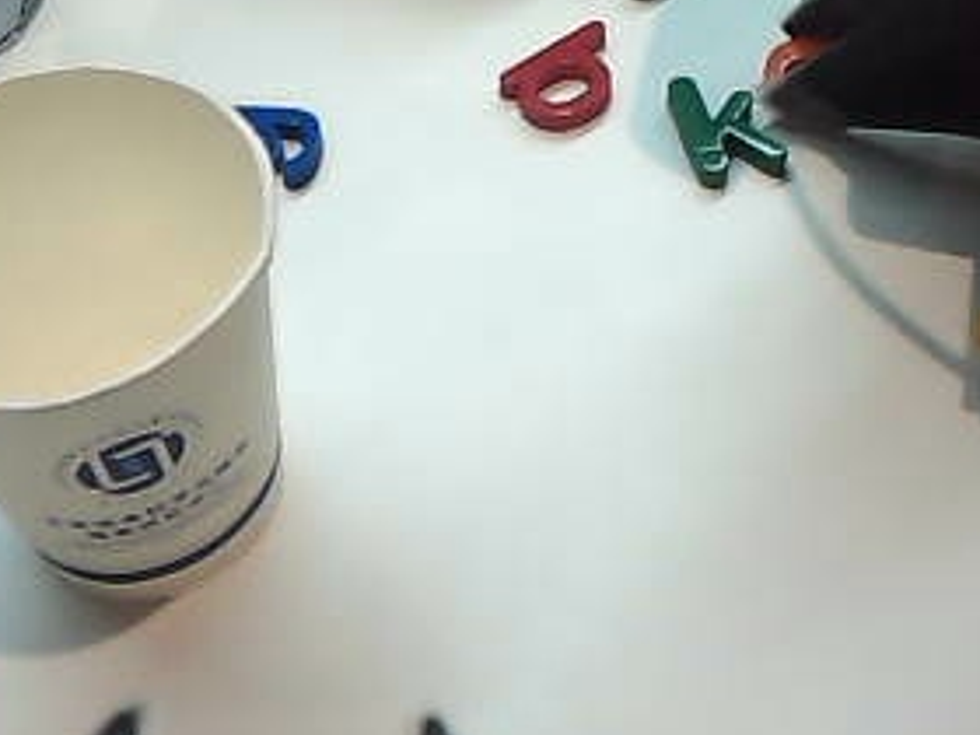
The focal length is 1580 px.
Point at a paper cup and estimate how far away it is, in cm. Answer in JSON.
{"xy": [43, 260], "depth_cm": 30.4}
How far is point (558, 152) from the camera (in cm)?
37.6
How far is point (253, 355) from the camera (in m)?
0.27
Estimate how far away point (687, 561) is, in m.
0.30
